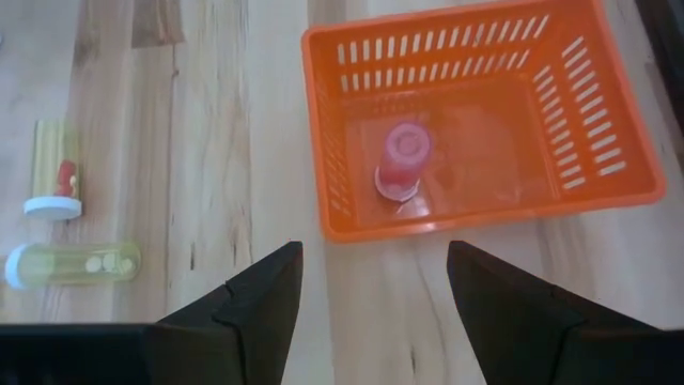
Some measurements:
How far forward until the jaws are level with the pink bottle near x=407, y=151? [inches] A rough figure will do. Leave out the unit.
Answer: 2
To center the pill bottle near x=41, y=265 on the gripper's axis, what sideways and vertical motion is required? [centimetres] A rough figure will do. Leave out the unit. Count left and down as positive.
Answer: [19, 5]
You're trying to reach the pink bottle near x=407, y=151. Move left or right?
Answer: right
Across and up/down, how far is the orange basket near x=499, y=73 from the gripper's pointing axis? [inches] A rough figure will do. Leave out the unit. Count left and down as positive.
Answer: [-4, -2]
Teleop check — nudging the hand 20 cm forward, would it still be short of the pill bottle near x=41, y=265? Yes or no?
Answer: No
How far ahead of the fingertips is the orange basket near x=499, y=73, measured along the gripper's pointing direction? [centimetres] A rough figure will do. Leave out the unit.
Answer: 14
